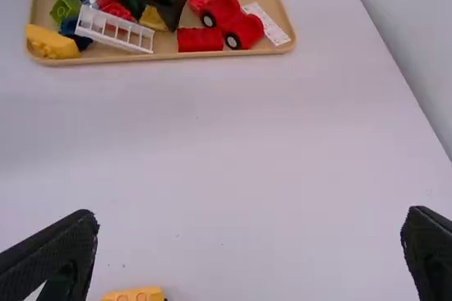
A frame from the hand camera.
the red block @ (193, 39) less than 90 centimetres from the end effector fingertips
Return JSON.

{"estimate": true}

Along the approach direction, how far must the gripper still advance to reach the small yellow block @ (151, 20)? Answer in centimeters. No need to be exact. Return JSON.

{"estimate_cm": 40}

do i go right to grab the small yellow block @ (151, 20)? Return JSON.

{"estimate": false}

